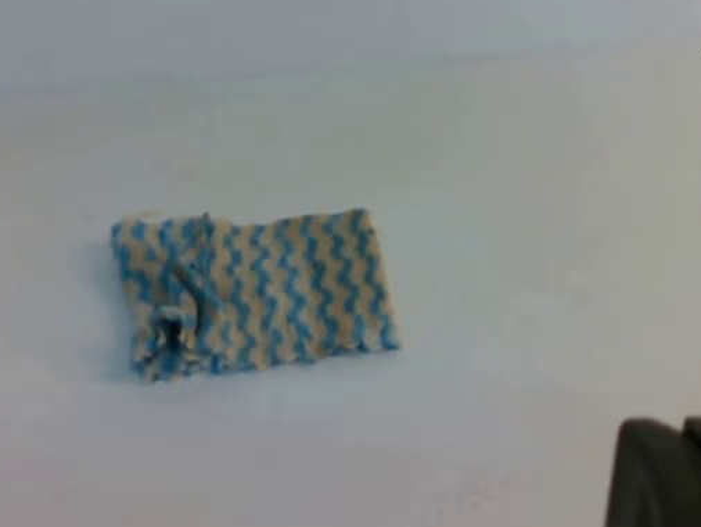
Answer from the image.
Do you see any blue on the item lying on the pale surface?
Yes, it has blue wavy stripes.

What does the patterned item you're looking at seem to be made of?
It seems to be made of fabric.

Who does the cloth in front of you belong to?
I can't tell from the photo who owns it.

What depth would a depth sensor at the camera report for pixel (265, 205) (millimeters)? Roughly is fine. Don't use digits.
Four hundred sixty millimetres.

